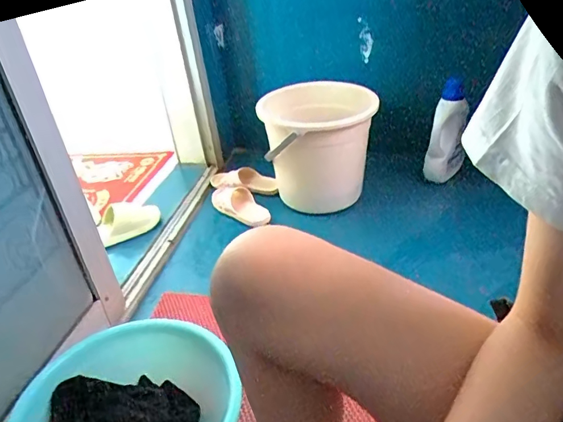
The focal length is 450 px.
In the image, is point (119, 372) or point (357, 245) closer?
point (119, 372)

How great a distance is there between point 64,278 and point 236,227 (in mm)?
590

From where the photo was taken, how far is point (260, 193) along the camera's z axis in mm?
1286

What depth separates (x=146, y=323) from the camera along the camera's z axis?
30.11 inches

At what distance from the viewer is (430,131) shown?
124.3cm

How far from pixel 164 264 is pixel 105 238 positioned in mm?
161

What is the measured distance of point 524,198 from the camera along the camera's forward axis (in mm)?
314

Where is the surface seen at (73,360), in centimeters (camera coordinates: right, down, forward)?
(-33.2, 23.8, 72.0)

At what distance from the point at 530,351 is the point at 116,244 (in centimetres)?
99.3

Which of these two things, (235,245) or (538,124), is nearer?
(538,124)

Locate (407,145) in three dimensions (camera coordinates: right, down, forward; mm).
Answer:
(346, -179, 1239)

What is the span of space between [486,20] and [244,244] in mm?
1079

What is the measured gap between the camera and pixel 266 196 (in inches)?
49.90

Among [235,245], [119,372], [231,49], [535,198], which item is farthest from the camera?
[231,49]

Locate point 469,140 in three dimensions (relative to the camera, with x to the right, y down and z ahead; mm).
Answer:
(142, -53, 341)

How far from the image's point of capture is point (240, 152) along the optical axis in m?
1.48

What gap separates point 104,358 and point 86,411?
82 mm

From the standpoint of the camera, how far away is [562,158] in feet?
0.88

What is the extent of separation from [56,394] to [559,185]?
730mm

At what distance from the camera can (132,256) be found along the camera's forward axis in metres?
1.14

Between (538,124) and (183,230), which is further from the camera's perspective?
(183,230)

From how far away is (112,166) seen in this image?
152.7 cm

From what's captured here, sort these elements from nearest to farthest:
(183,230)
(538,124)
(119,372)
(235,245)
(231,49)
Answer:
(538,124) → (235,245) → (119,372) → (231,49) → (183,230)
